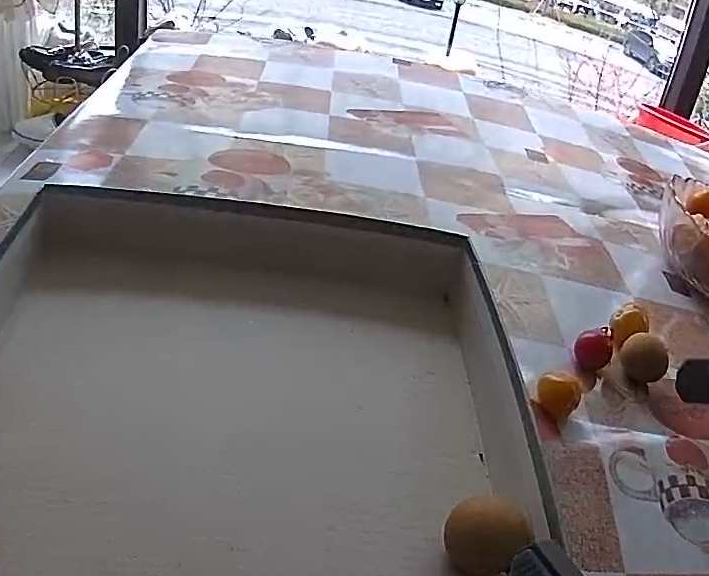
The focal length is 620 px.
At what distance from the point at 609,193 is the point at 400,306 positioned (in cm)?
29.1

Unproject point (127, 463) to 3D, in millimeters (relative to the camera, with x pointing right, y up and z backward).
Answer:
(-77, -59, -193)

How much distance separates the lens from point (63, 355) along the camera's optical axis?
22.7 cm

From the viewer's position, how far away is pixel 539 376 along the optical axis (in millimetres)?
284

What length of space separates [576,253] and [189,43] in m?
0.46

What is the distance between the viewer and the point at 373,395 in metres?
0.25

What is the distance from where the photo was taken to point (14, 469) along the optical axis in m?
0.18

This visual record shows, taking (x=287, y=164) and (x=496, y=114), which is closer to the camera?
(x=287, y=164)

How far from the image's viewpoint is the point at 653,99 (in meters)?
1.90

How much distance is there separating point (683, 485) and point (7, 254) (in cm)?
31.8

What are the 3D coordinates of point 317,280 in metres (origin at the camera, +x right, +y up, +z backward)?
(-0.018, 0.004, -0.299)

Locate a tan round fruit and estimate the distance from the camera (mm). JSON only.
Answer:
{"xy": [486, 534], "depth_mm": 180}

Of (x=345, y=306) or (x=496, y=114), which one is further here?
(x=496, y=114)

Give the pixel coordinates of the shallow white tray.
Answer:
(504, 322)

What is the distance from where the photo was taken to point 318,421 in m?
0.23

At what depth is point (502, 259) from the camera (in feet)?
1.19

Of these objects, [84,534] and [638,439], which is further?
[638,439]

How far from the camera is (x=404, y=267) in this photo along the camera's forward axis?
30.1cm

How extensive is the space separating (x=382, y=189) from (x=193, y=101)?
0.18 metres
